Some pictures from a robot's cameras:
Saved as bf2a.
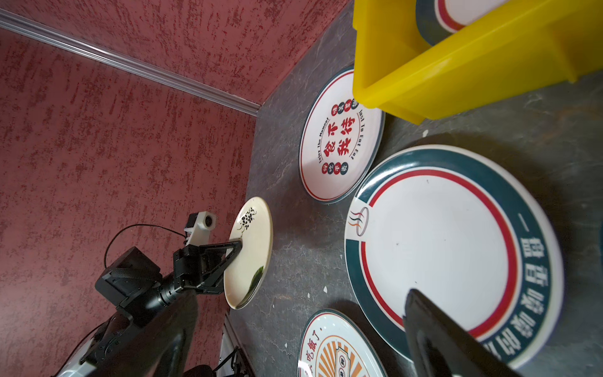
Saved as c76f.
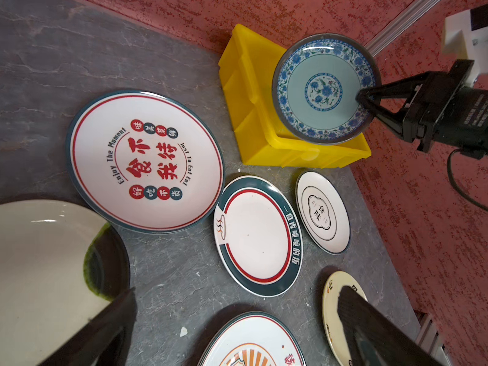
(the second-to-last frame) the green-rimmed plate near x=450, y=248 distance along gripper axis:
8 centimetres
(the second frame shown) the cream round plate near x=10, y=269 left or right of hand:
left
